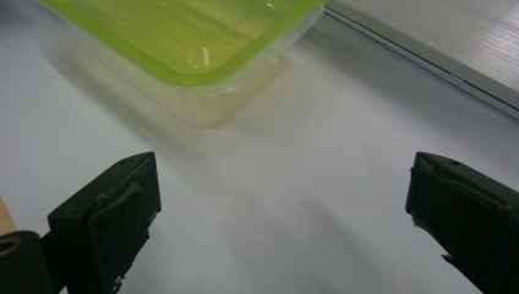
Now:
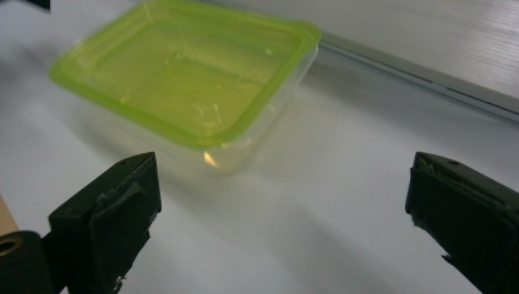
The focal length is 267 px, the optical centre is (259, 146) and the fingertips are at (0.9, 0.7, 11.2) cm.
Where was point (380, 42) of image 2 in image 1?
[398, 21]
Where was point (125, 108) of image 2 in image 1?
[114, 38]
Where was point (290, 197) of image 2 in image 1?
[278, 162]
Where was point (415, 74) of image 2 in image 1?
[433, 61]
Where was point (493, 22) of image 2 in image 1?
[518, 21]
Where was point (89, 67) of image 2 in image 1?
out of view
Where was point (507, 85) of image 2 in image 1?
out of view
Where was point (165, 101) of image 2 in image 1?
[154, 40]
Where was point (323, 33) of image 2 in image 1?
out of view
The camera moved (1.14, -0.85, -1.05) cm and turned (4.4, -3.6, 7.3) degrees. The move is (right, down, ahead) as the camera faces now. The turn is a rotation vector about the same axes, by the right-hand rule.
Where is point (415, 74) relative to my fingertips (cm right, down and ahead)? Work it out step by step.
Match in image 1: (433, 61)
Lens distortion: small
With the camera's turn undone = (433, 61) rotated by (-4.4, 3.6, -7.3) degrees = (442, 57)
Parallax in x = 442 - 415 = 27 px
Pixels from centre = 442 - 259 = 183 px
Depth = (focal length * move right - pixels from centre * move ahead) / parallax = (267 * 1.14 - 183 * (-1.05)) / 27 = (304.38 - (-192.15)) / 27 = 496.53 / 27 = 18.4 cm
Right of the camera ~ 10.9 cm
Down from the camera ~ -5.0 cm
Offset = (right, down, depth) - fingertips = (10.9, -5.0, 18.4) - (0.9, 0.7, 11.2) = (10.0, -5.7, 7.2) cm
Would the fingertips close on that exact spot? no
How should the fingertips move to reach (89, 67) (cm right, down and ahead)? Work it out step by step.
Match in image 1: out of view, so can't triangulate
Depth by eye ~ 18.4 cm
Right of the camera = (x - centre x) * depth / focal length = (89 - 259) * 18.4 / 267 = -11.7 cm
Down from the camera = (y - centre y) * depth / focal length = (67 - 146) * 18.4 / 267 = -5.4 cm
Offset = (right, down, depth) - fingertips = (-11.7, -5.4, 18.4) - (0.9, 0.7, 11.2) = (-12.6, -6.1, 7.2) cm
Would the fingertips close on that exact spot? no
